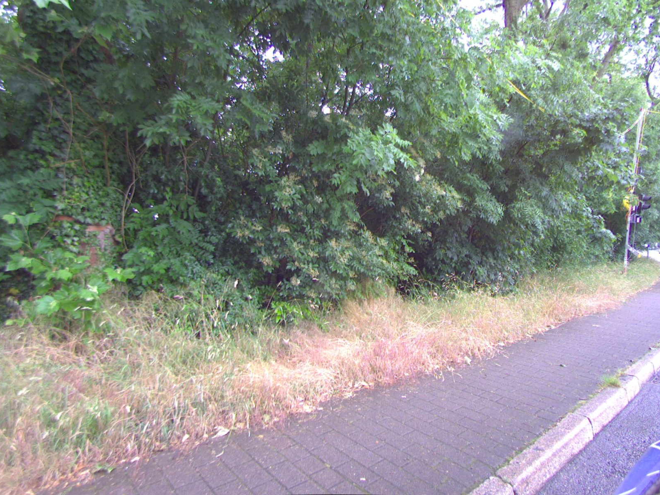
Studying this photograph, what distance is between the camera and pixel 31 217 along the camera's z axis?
340 cm

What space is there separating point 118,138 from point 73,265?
1534 mm

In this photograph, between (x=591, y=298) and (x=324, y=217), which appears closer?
(x=324, y=217)

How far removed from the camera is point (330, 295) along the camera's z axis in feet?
20.6

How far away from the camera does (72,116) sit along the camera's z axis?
153 inches

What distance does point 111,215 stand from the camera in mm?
4194

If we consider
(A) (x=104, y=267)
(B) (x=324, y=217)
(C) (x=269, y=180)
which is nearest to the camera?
(A) (x=104, y=267)

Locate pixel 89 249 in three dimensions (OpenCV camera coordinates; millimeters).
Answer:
(-2321, 20, 3988)

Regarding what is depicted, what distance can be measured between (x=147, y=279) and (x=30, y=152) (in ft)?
4.99

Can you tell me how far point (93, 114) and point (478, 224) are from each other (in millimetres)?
7687

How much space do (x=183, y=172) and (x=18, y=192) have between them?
4.58 feet

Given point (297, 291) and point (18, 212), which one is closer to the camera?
point (18, 212)

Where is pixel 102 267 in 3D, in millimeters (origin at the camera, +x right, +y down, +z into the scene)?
(-2246, 185, 4087)

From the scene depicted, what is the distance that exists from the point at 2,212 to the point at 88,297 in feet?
3.51

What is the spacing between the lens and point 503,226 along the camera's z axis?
8972 millimetres

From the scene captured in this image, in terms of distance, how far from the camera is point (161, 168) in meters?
4.18

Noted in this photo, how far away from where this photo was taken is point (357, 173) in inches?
150

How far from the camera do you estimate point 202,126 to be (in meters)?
3.70

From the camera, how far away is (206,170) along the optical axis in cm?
437

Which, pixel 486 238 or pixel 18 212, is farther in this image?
pixel 486 238

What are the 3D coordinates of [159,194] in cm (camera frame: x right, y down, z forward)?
(-181, -54, 437)

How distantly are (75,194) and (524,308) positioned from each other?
650cm

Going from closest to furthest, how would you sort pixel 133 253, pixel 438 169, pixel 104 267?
pixel 104 267
pixel 133 253
pixel 438 169
